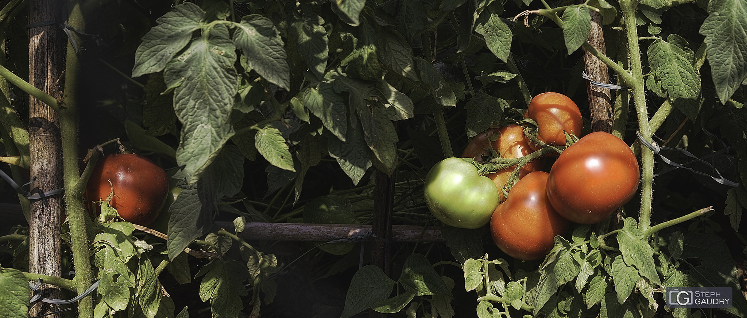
1. Who's closer to the camera, the red tomato at <593, 178> or the horizontal wooden bar at <327, 233>?
red tomato
2. Planning a pinch grasp on the green unripe tomato at <460, 194>: how wide is it in inches? Digits only.
2.7
3. The cluster of tomatoes at <535, 188>, length end to end in inches? Digits only.
7.4
4. the red tomato at <593, 178> how wide
I need it in inches. Digits only.
3.0
